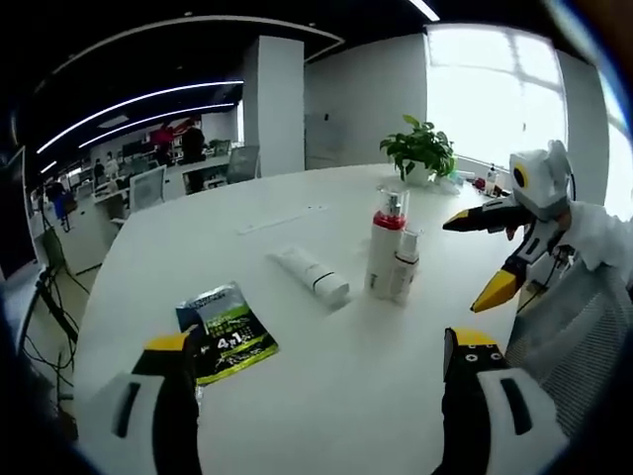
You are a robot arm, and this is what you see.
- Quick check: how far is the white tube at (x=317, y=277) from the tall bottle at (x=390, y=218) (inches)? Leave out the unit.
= 5.4
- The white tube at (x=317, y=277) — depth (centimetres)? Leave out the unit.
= 31.1
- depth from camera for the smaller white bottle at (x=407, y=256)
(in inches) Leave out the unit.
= 9.8
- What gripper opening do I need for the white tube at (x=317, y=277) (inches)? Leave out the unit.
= 1.6
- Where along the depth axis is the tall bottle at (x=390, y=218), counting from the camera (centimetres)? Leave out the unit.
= 25.1
